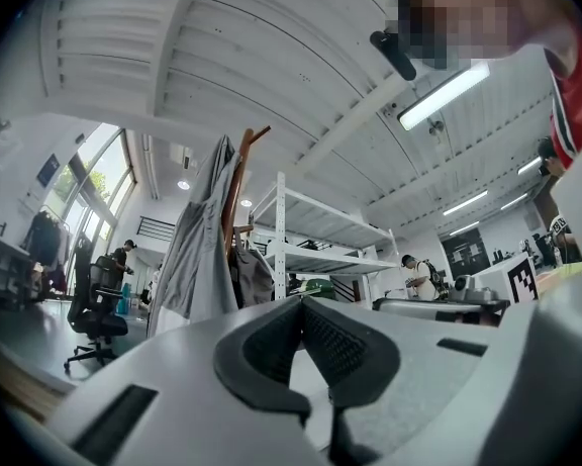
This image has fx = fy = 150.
Is the separation between the grey garment at x=197, y=252 and the camera under 0.3 m? yes
does the camera sit more than 5 m from the point at x=335, y=161 no
How far away from the viewer does the point at x=177, y=141 sit? 1.27 m
Distance from the point at x=335, y=161 to the point at x=177, y=141? 1.95 m
For this image, is the point at x=359, y=101 less than 2.5 m away from the camera? yes
In this picture, how far from the camera is the point at x=192, y=144? 1.34 m
Of the point at x=411, y=109 and the point at x=211, y=286, which is a longer way from the camera? the point at x=411, y=109
Is the point at x=231, y=130 more than 4 m from where the picture was taken? no
